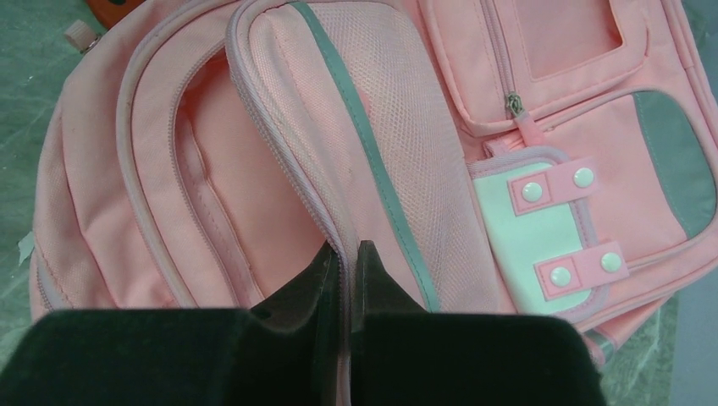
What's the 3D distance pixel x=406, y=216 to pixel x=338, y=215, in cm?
I get 4.7 centimetres.
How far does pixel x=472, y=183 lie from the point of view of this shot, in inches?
The camera is 9.5 inches from pixel x=472, y=183.
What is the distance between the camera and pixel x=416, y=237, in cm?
Close to 16.7 centimetres.
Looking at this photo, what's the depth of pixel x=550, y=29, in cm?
Close to 24.7 centimetres.
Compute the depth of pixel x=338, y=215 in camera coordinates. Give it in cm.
Estimated at 12.8 centimetres.
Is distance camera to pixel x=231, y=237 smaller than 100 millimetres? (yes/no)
no
